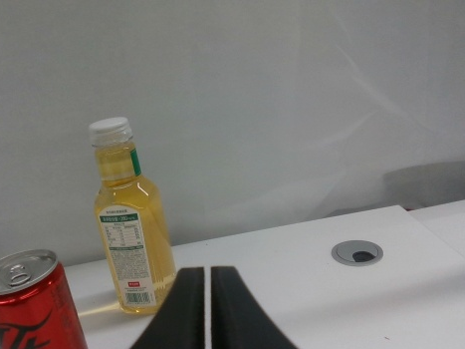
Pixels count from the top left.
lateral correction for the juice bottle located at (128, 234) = left by 2.7 inches
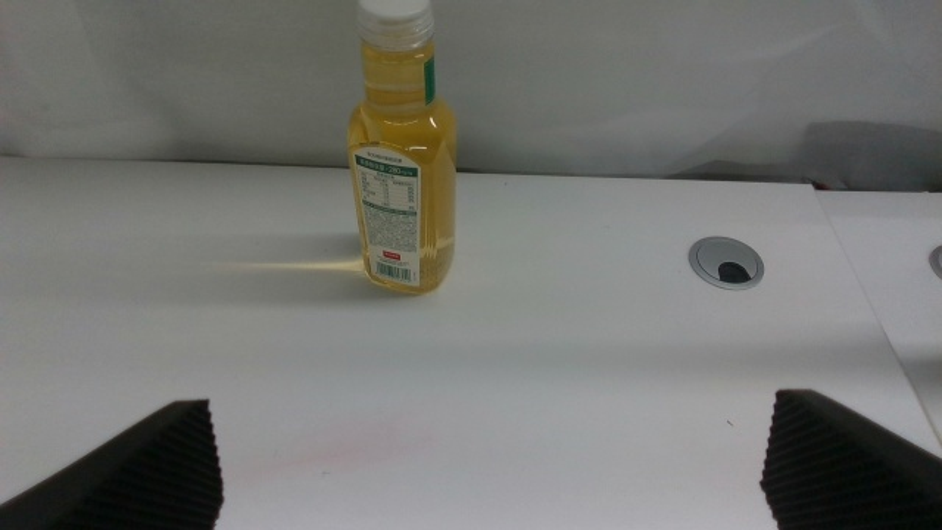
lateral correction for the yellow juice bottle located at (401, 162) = left by 1.9 inches
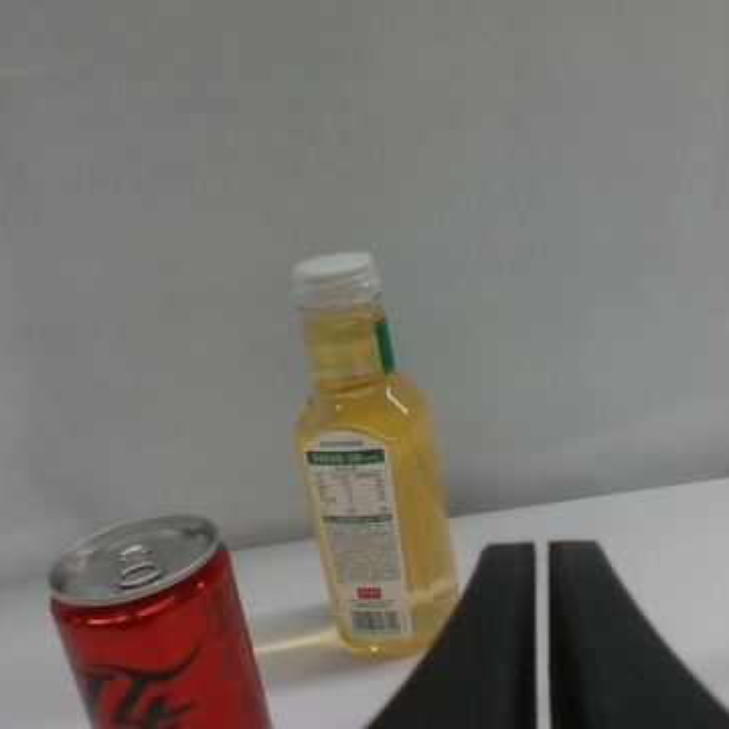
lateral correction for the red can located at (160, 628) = left by 4.9 inches
